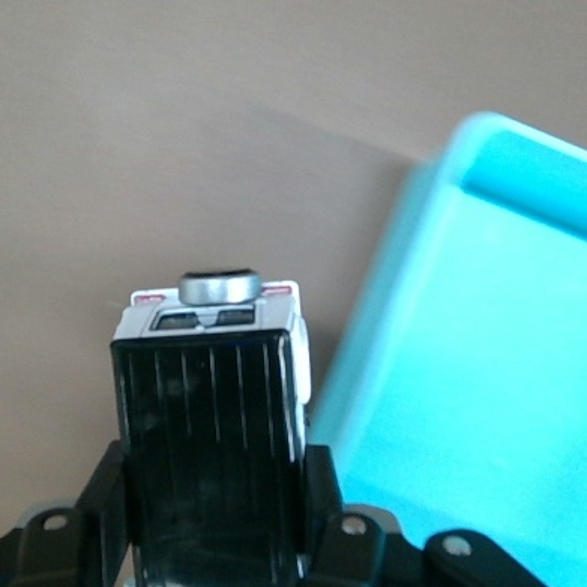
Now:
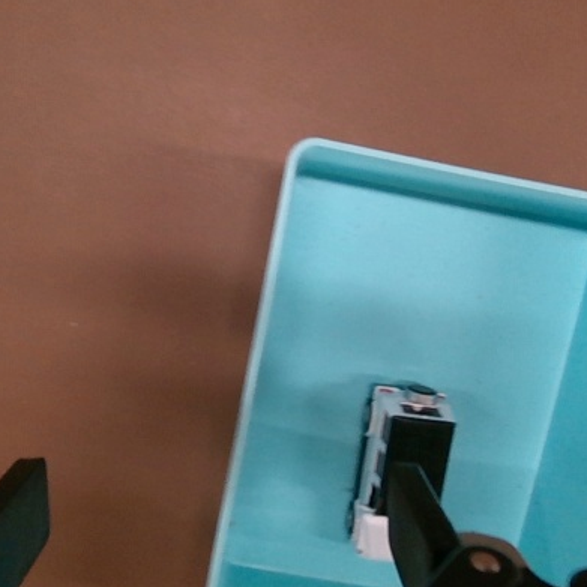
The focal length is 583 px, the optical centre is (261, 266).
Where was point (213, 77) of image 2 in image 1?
[341, 35]
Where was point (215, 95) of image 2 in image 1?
[339, 57]
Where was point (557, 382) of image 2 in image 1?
out of view
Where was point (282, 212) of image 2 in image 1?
[442, 199]
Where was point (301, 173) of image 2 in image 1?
[422, 168]
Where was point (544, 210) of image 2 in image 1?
out of view
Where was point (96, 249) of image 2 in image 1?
[160, 215]
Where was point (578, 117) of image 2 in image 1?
out of view
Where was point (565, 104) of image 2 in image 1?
out of view
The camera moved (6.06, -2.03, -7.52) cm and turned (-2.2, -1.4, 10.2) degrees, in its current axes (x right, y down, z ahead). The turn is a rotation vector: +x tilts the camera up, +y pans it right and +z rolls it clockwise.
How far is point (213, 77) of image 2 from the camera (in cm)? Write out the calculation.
Match in image 1: (341, 35)
Lens distortion: small
Without the rotation = (341, 35) rotated by (2.2, 1.4, -10.2) degrees = (312, -4)
Parallax in x = 312 - 213 = 99 px
Pixels from centre = 312 - 261 = 51 px
Depth = (focal length * move right - pixels from centre * move ahead) / parallax = (583 * 6.06 - 51 * (-7.52)) / 99 = (3532.98 - (-383.52)) / 99 = 3916.5 / 99 = 39.6 cm
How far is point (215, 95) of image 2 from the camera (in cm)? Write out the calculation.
Match in image 1: (339, 57)
Lens distortion: small
Without the rotation = (339, 57) rotated by (2.2, 1.4, -10.2) degrees = (314, 19)
Parallax in x = 314 - 215 = 99 px
Pixels from centre = 314 - 261 = 53 px
Depth = (focal length * move right - pixels from centre * move ahead) / parallax = (583 * 6.06 - 53 * (-7.52)) / 99 = (3532.98 - (-398.56)) / 99 = 3931.54 / 99 = 39.7 cm
